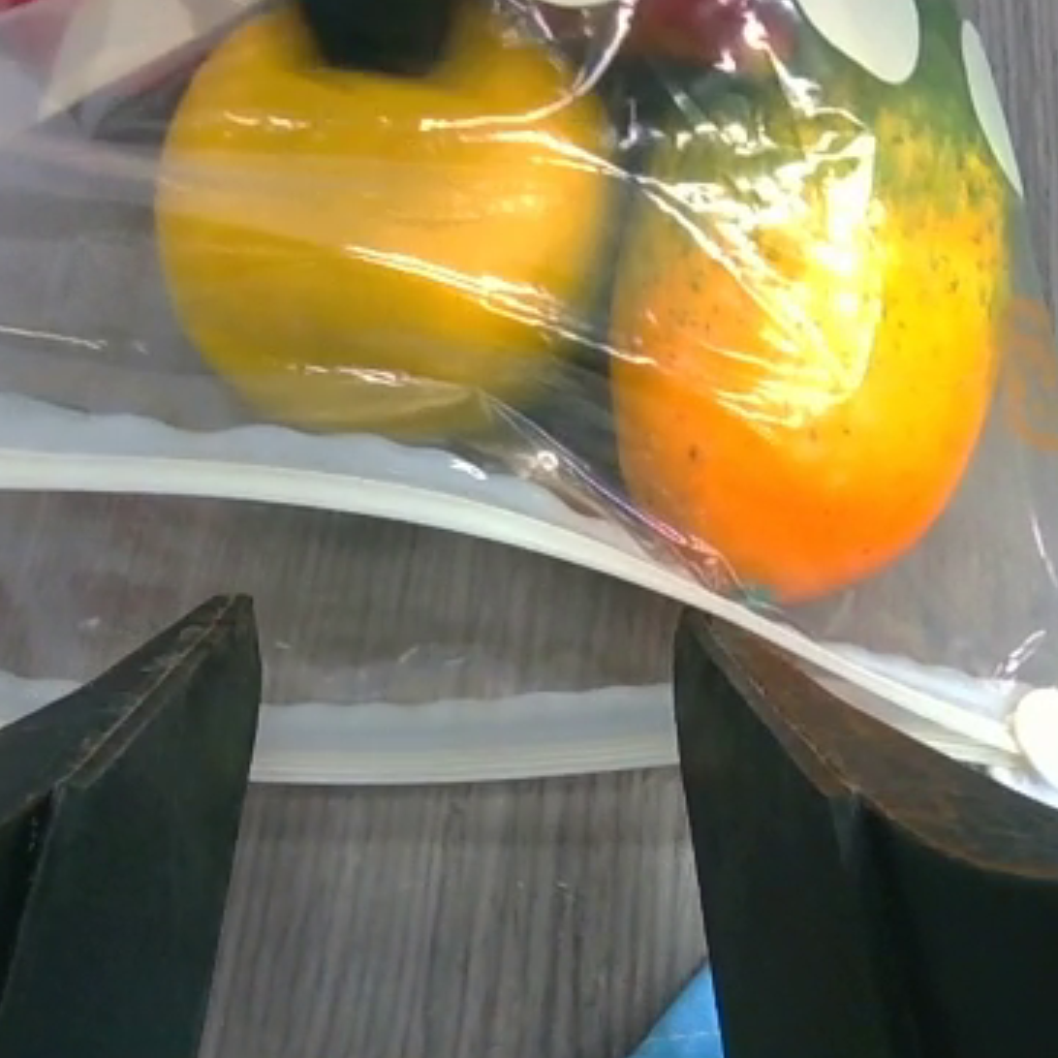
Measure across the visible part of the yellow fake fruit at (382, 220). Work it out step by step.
True size ≈ 6.3 cm
Edge pixels: (158, 220), (606, 220)
Size in the image = 606 − 158 = 448 px
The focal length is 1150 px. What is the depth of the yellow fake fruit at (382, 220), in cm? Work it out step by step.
Depth = focal length × true size ÷ size in the image = 1150 × 6.3 ÷ 448 = 16.2 cm
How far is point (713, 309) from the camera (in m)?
0.142
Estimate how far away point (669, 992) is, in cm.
17.4
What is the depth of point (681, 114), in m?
0.143
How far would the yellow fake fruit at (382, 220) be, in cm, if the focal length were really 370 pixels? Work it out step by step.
Depth = focal length × true size ÷ size in the image = 370 × 6.3 ÷ 448 = 5.2 cm
